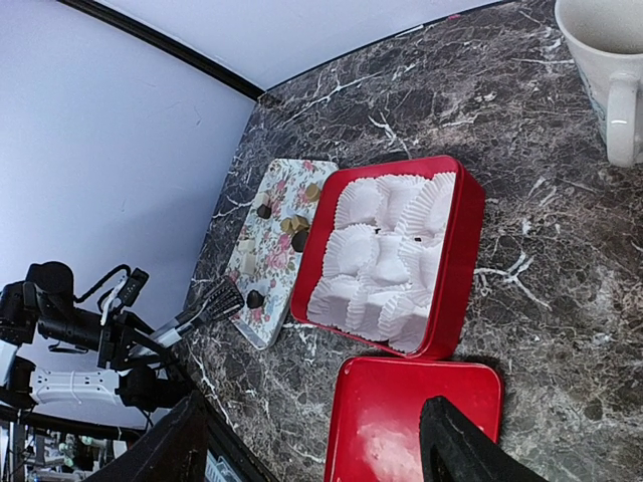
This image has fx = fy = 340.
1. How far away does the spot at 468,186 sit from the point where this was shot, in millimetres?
About 286 mm.
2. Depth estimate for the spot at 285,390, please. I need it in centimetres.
About 43.6 cm.
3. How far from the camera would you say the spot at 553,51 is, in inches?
About 10.9 in.
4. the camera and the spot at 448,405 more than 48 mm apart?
Yes.
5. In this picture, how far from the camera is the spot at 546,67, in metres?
About 0.282 m.
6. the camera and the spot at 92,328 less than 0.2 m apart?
No.
